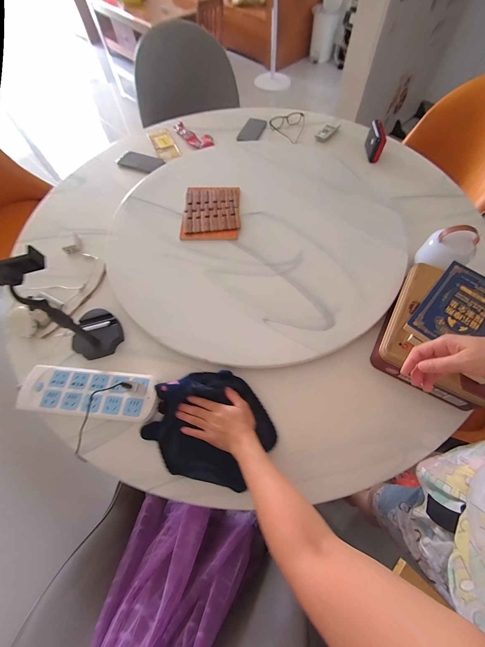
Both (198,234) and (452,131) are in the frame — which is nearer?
(198,234)

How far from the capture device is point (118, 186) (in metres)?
0.865

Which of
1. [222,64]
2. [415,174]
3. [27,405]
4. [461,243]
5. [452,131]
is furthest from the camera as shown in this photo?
[222,64]

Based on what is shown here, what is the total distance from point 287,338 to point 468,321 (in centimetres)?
34.8

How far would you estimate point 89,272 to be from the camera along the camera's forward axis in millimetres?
683

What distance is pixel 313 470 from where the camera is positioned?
42.6 centimetres

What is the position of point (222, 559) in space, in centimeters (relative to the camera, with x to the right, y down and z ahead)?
(-3.9, 46.4, 44.4)

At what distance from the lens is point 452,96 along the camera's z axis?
921 mm

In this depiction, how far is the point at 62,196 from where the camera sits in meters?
0.837

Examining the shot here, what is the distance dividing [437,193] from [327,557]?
1.016m

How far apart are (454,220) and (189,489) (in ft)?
3.290

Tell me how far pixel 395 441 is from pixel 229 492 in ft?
1.091

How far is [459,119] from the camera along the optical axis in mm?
918

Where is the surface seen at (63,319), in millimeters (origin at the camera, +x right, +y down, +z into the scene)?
(-330, -3, 472)

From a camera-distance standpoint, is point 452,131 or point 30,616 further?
point 452,131

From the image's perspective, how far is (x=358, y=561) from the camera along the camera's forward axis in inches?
8.47

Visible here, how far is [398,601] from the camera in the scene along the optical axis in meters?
0.165

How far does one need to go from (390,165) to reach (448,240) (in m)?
0.448

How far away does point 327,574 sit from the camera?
21.2 centimetres

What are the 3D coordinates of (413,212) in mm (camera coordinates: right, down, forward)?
(516, -327, 747)

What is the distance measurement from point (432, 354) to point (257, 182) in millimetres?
710

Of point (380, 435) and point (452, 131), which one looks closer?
point (380, 435)

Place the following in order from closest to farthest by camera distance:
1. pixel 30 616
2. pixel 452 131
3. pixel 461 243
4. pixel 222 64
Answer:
pixel 30 616
pixel 461 243
pixel 452 131
pixel 222 64
